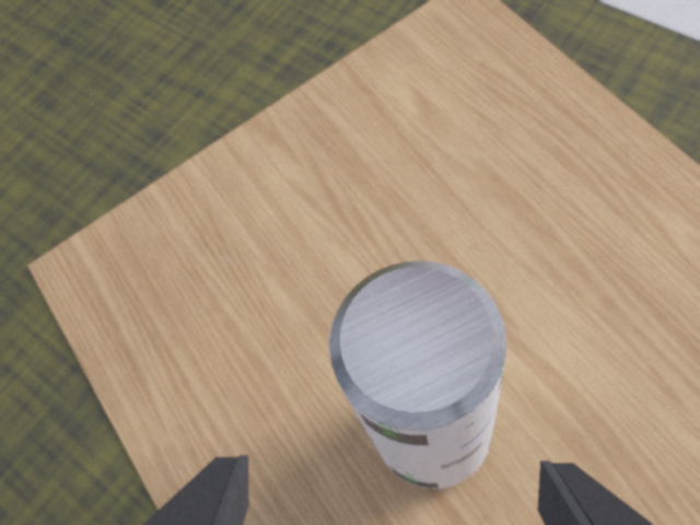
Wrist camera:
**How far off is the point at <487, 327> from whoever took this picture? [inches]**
8.1 in

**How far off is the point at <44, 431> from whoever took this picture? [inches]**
14.0 in

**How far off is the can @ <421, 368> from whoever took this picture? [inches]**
8.0 in

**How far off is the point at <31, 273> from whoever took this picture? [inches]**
15.7 in

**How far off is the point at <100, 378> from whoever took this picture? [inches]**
14.3 in

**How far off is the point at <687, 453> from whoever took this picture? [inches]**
12.1 in

